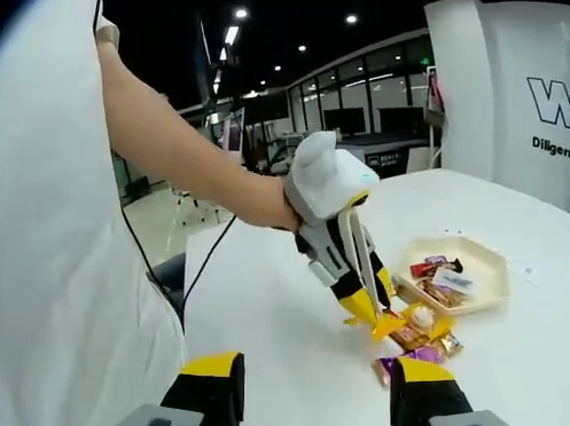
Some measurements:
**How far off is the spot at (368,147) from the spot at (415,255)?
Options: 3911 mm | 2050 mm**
2050 mm

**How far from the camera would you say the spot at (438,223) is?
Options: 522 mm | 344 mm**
522 mm

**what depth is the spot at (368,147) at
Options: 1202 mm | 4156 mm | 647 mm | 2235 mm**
2235 mm

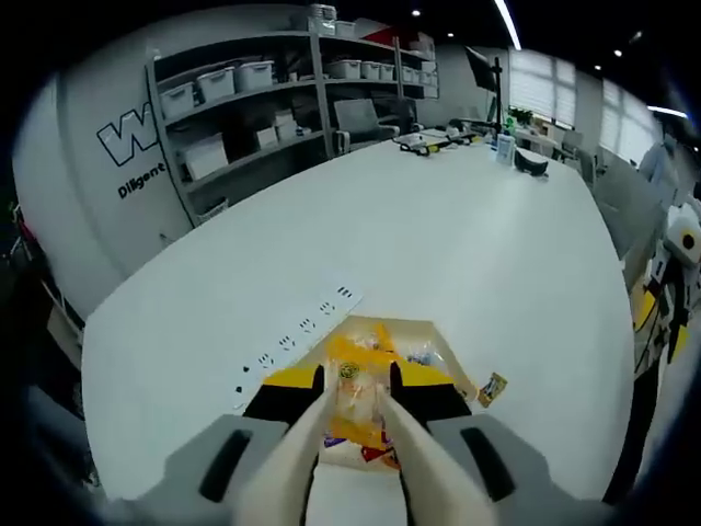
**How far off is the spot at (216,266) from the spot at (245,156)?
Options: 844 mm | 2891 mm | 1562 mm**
1562 mm

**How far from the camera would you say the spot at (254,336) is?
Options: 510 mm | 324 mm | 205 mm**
324 mm

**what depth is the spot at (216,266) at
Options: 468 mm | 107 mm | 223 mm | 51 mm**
468 mm

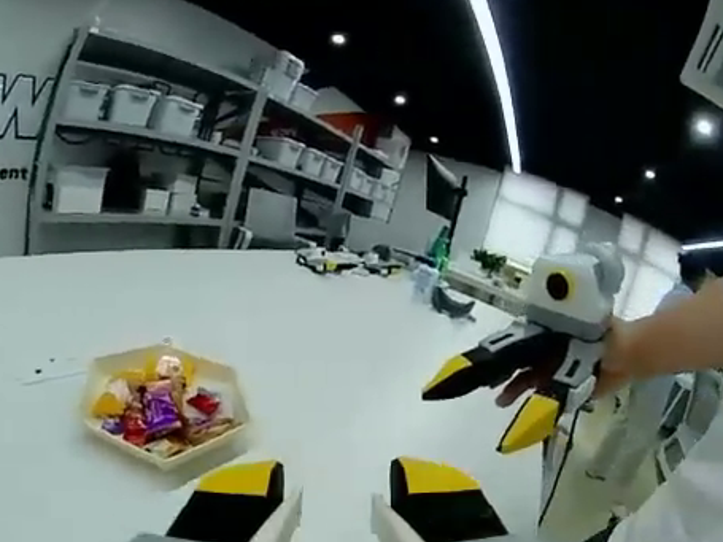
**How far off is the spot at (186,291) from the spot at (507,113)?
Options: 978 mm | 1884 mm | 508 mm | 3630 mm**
3630 mm

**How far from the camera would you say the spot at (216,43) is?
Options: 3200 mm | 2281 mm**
2281 mm

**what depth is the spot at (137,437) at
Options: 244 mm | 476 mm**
244 mm

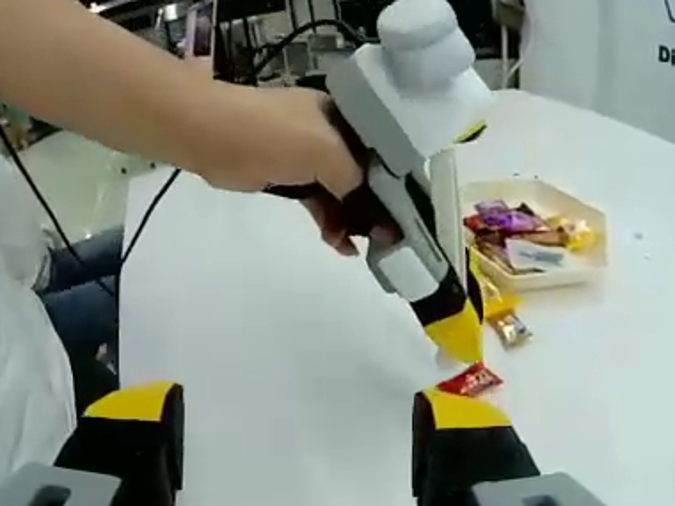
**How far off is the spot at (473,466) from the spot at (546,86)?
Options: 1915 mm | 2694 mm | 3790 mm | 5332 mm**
2694 mm

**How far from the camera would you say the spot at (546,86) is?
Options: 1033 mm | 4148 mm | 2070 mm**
2070 mm

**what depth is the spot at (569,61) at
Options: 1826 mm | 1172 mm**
1826 mm

